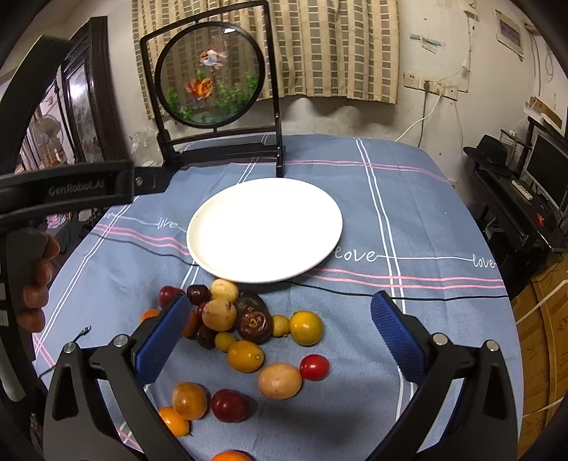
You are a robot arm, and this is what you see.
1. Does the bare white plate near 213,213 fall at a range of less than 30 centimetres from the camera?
No.
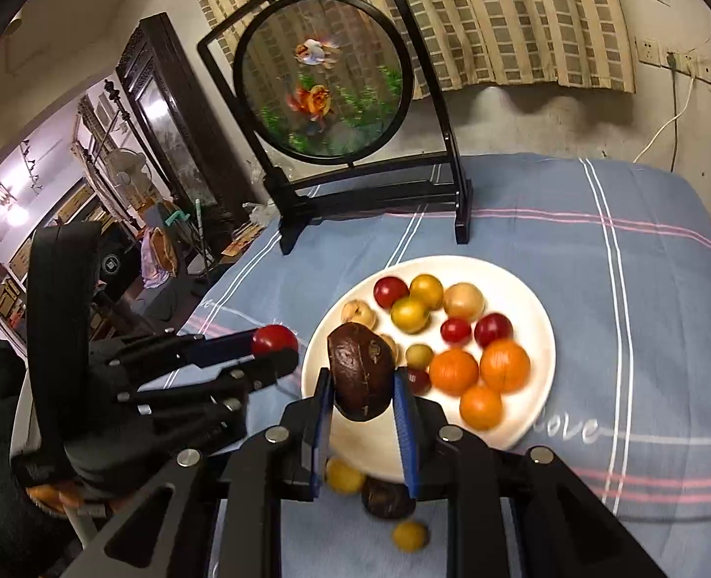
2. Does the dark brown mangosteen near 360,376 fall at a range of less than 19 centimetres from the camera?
Yes.
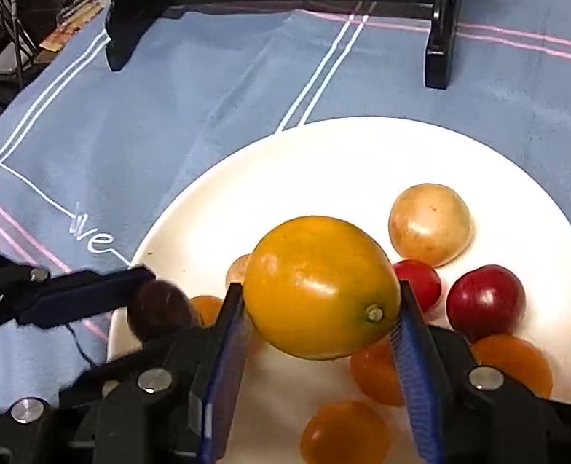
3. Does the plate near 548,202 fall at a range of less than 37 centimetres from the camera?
Yes.
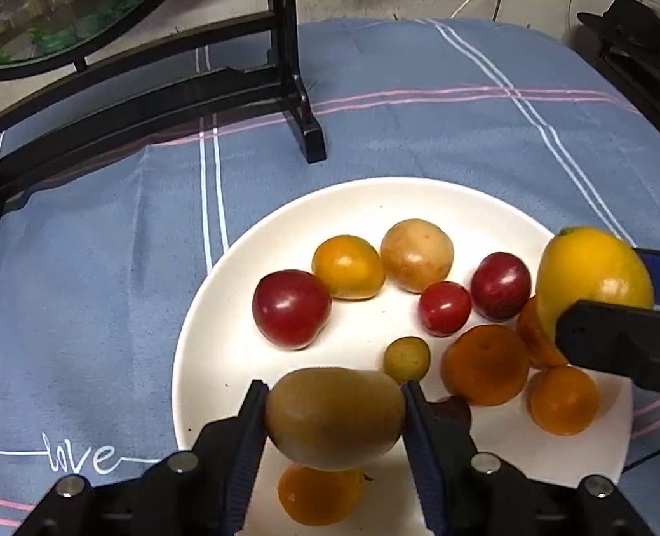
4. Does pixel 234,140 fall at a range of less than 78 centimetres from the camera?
Yes.
